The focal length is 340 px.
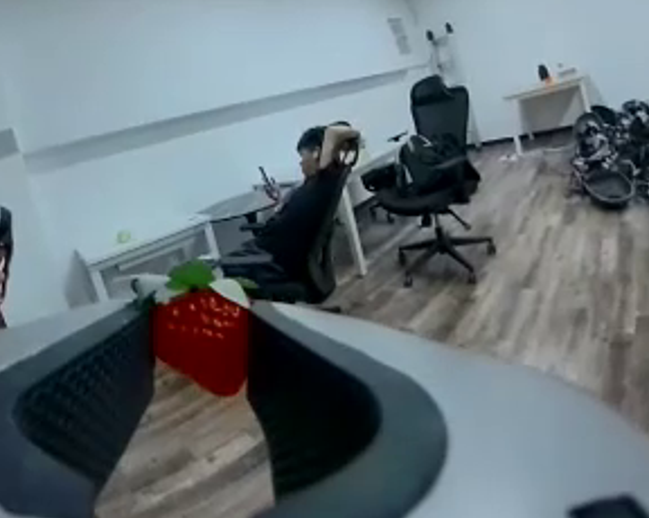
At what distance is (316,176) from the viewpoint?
1.60m

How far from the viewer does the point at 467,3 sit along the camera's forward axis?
4202 millimetres

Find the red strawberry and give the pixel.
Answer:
(201, 336)

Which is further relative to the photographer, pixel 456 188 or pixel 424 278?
pixel 424 278

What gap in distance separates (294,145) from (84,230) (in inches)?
80.78

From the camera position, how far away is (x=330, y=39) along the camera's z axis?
3.38 m

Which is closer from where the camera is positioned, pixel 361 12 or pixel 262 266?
pixel 262 266

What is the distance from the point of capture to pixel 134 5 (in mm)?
1795

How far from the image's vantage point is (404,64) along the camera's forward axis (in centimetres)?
451.2

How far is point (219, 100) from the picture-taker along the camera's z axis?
98.51 inches

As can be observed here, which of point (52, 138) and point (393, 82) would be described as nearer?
point (52, 138)

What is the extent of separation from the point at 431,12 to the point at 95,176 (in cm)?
532.5

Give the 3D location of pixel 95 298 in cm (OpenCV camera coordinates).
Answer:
(-154.0, 37.4, 210.0)

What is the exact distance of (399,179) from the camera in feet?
7.78

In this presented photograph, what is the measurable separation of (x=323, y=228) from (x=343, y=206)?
87.2cm

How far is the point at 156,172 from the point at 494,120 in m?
4.82

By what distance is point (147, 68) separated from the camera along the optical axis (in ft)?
6.57

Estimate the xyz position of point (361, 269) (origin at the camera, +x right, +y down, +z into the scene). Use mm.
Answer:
(265, 74, 2622)
